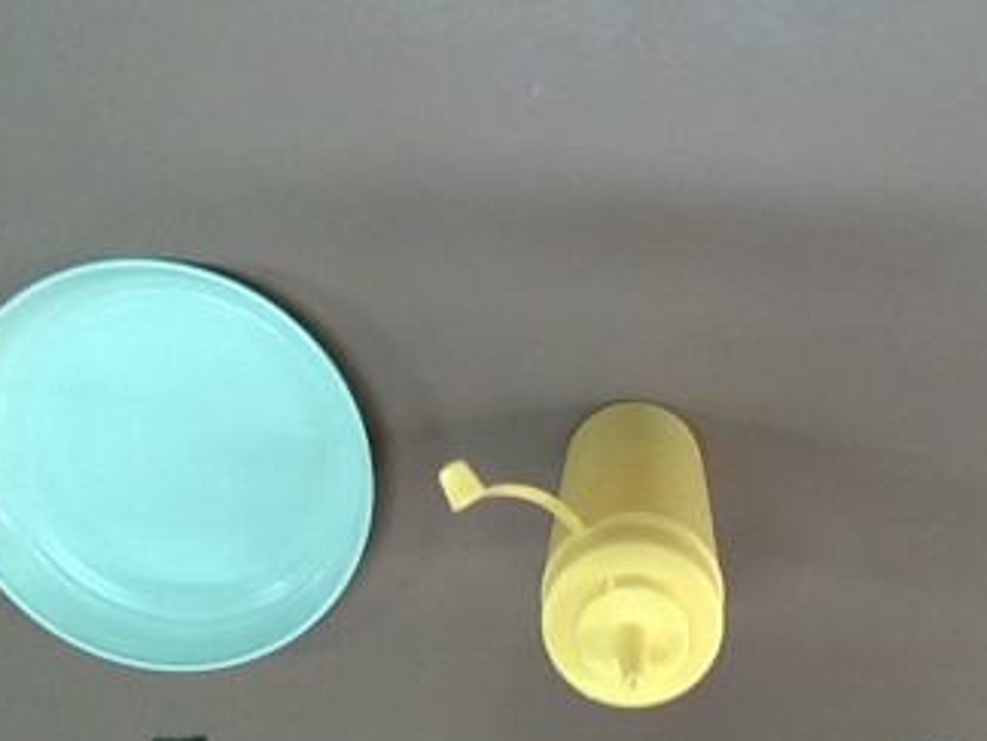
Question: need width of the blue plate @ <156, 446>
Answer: 0.197m

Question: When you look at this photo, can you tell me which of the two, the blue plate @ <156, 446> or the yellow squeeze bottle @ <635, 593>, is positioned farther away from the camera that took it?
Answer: The blue plate

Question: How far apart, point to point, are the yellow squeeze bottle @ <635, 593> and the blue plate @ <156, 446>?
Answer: 0.282m

